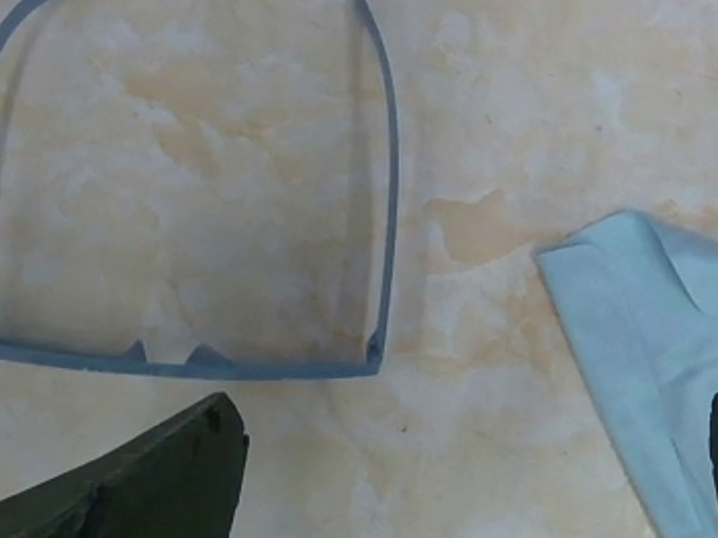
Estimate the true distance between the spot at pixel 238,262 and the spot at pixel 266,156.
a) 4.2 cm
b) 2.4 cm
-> a
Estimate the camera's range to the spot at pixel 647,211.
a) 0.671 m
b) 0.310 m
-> b
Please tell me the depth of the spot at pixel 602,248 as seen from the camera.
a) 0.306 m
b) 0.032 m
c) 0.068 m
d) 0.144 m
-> a
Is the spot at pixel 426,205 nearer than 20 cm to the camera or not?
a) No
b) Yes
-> a
